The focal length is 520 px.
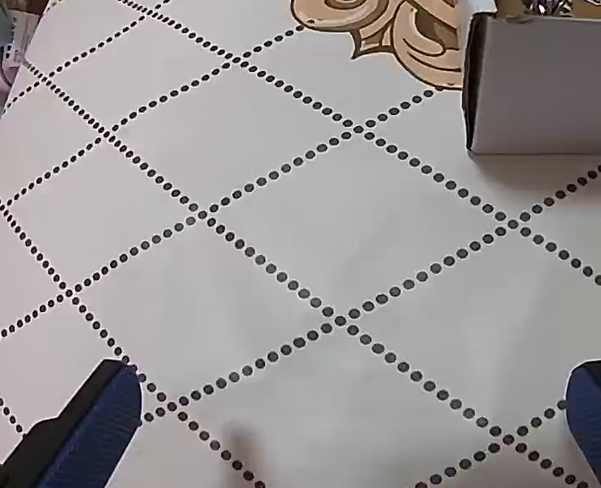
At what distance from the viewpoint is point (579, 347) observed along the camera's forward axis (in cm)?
13.9

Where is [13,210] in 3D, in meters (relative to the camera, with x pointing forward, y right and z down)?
(0.207, -0.129, -0.013)

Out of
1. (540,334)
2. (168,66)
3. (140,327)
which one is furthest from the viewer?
(168,66)

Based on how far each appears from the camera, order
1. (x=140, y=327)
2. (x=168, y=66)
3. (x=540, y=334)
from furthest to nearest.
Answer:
(x=168, y=66)
(x=140, y=327)
(x=540, y=334)

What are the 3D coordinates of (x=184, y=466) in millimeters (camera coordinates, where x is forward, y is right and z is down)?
(156, -39, 72)

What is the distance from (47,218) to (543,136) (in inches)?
7.51

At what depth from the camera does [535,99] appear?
0.129m

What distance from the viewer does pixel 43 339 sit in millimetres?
182

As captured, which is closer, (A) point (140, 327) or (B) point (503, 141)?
(B) point (503, 141)

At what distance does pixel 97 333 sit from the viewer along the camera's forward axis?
0.582 ft

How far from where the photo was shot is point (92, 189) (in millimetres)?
198

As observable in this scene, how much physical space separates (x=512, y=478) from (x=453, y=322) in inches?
2.03

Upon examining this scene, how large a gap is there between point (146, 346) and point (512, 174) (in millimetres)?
137

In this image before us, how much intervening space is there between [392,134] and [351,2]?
68mm

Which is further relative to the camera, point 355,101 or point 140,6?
point 140,6

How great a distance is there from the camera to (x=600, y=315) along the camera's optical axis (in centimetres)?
14.0

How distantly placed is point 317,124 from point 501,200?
7.0cm

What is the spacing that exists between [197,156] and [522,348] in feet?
0.433

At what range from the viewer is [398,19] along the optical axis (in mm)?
191

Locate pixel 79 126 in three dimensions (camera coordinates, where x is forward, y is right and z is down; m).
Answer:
(0.212, -0.099, -0.050)

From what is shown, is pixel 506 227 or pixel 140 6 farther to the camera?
pixel 140 6

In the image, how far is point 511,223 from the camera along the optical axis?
156mm

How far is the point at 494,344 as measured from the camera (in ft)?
0.479
